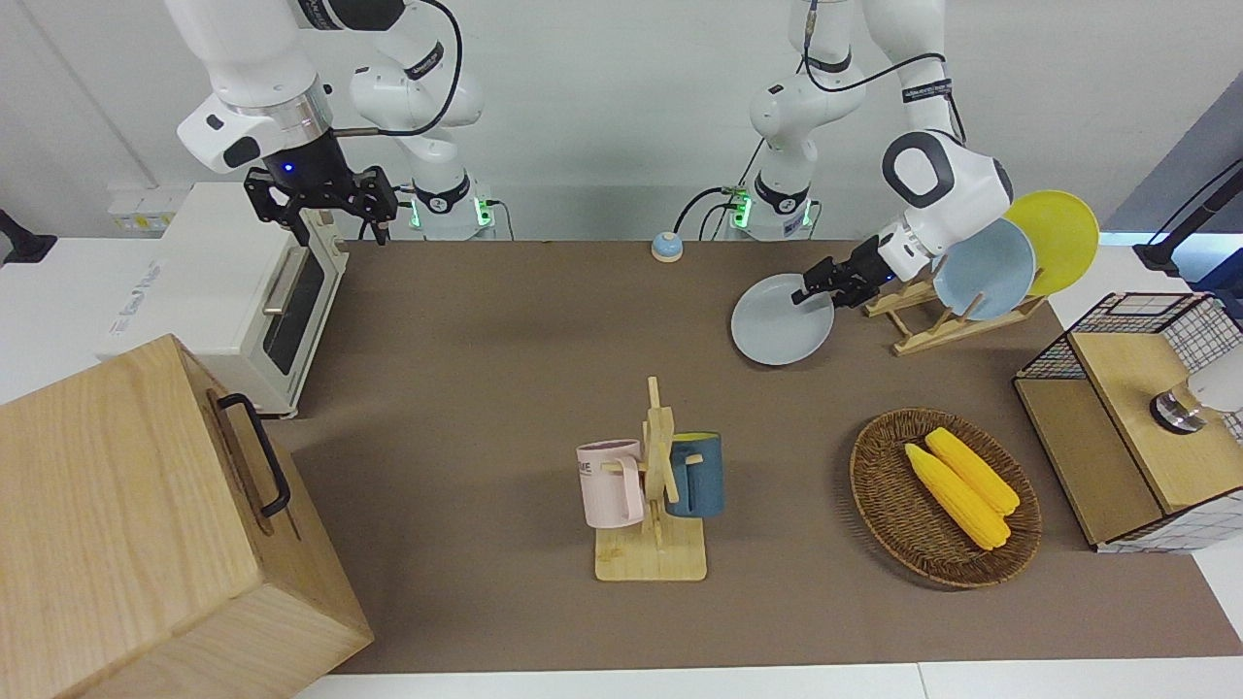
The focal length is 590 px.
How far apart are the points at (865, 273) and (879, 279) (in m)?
0.023
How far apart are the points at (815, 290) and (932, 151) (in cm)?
26.8
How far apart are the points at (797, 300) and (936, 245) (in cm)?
23.0
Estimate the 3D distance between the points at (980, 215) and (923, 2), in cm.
30.2
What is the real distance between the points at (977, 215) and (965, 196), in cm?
3.1
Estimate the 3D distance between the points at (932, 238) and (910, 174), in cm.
10.1
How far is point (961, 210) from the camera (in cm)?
84.5
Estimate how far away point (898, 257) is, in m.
0.874
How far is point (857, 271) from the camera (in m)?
0.960
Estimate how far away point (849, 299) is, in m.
1.031
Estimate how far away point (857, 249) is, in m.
0.968
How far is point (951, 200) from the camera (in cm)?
85.1
